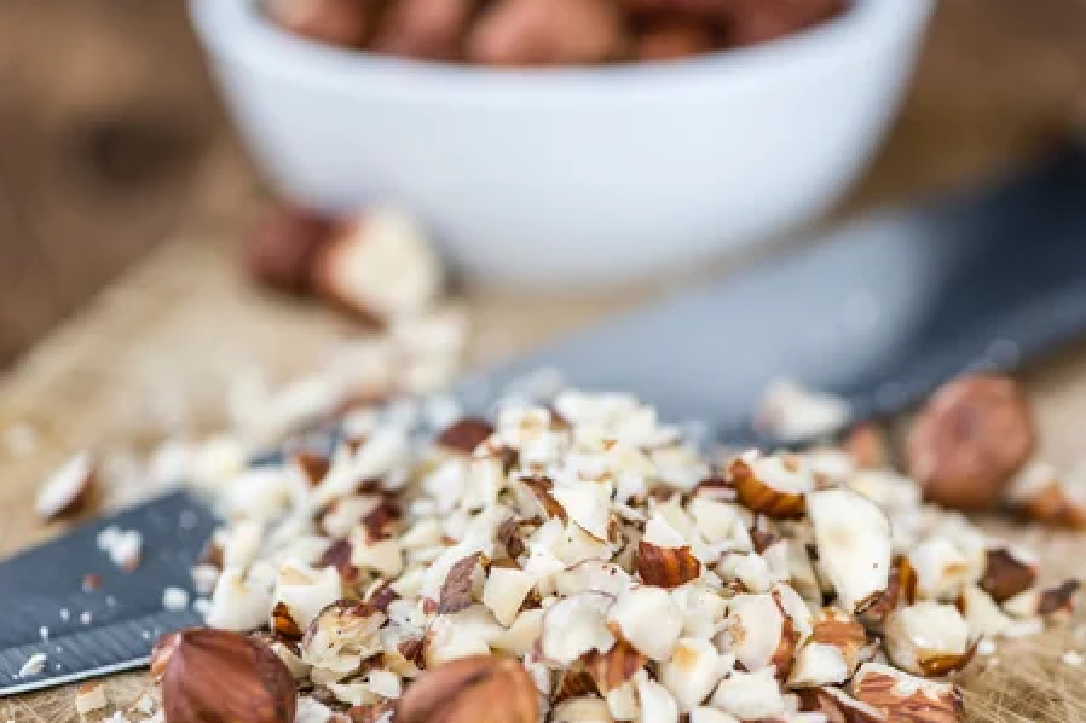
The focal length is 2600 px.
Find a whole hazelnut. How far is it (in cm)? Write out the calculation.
Pixel: (547, 25)
Endpoints: (468, 37), (620, 15)
Apparent span = √((620 − 468)² + (37 − 15)²) = 154 px
Actual span ≈ 1.7 cm
Depth = focal length × actual span ÷ apparent span = 2600 × 1.7 ÷ 154 = 28.7 cm
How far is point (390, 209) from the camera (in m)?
0.297
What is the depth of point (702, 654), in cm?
21.6
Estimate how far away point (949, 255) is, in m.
0.293
